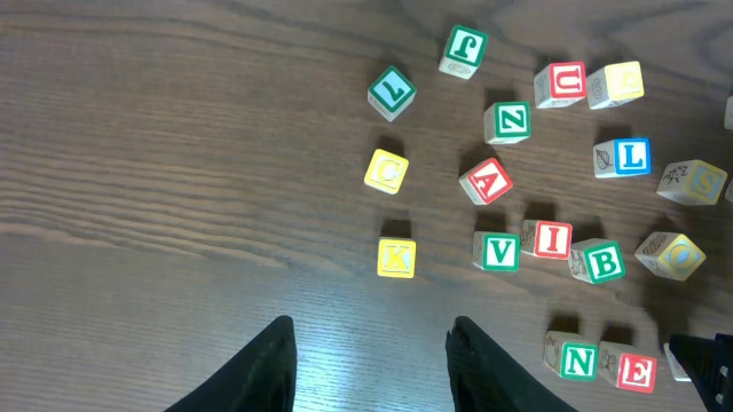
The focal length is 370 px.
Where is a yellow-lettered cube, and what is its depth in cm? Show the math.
Position in the image: (397, 250)
Edges: (395, 276), (398, 238)
Apparent span = √((398 − 395)² + (276 − 238)²) = 38 px
Physical span ≈ 3.1 cm
Distance = focal length × physical span ÷ apparent span = 370 × 3.1 ÷ 38 = 30.2 cm
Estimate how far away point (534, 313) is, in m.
0.336
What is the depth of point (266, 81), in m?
0.340
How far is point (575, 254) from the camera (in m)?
0.321
